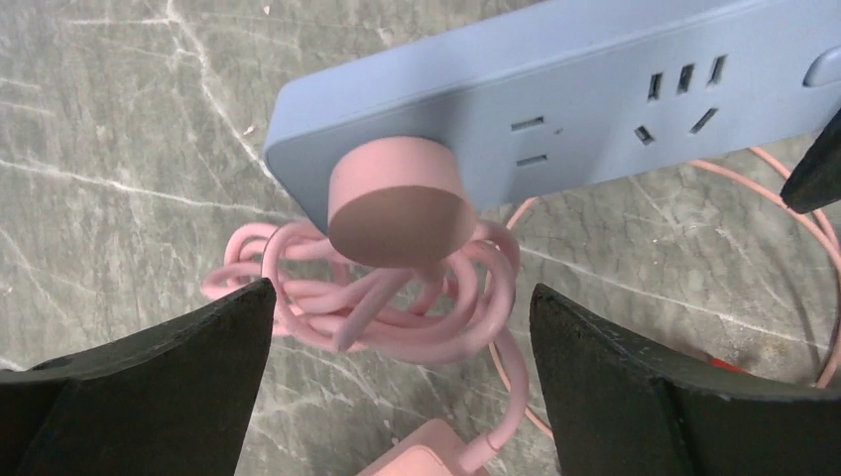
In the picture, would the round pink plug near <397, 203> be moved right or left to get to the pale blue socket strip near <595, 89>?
right
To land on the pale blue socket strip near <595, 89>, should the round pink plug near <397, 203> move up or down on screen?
up
